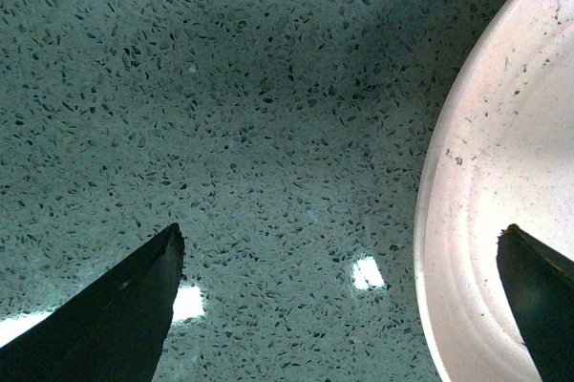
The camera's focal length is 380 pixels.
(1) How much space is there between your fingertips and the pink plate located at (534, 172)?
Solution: About 3.4 in straight-line.
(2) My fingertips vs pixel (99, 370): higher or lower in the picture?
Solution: In the picture, the fingertips appear higher than pixel (99, 370).
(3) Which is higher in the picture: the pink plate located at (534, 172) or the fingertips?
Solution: The pink plate located at (534, 172) is higher in the picture.
